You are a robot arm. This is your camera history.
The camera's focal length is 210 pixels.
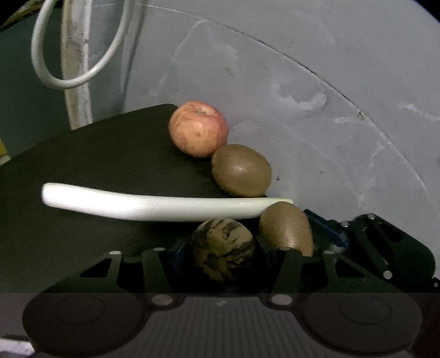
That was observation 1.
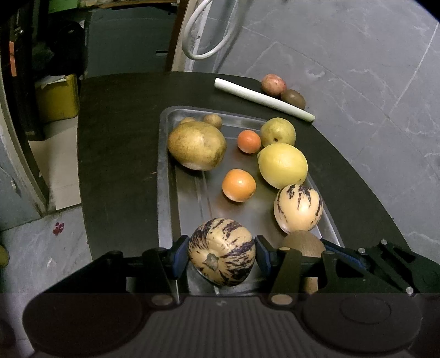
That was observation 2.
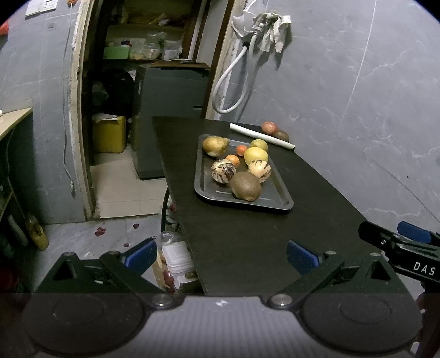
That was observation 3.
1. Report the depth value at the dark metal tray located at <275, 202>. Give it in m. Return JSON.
{"answer_m": 0.424}
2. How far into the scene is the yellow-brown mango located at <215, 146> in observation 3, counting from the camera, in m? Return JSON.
{"answer_m": 0.485}
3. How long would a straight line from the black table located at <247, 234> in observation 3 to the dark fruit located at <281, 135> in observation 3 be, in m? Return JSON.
{"answer_m": 0.511}
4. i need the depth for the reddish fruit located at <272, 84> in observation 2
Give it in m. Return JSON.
{"answer_m": 0.452}
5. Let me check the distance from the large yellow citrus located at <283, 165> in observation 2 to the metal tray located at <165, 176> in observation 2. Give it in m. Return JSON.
{"answer_m": 0.130}
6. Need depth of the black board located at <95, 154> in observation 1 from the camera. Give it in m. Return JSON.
{"answer_m": 0.177}
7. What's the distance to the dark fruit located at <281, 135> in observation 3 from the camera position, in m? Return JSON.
{"answer_m": 0.721}
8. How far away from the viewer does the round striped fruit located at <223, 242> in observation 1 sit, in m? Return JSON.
{"answer_m": 0.112}
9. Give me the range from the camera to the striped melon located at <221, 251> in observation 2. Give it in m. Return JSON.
{"answer_m": 0.132}
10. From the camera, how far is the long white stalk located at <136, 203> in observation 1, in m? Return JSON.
{"answer_m": 0.130}
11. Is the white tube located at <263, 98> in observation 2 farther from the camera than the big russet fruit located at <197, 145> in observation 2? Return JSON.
{"answer": true}
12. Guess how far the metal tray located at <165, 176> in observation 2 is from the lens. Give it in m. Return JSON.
{"answer_m": 0.198}
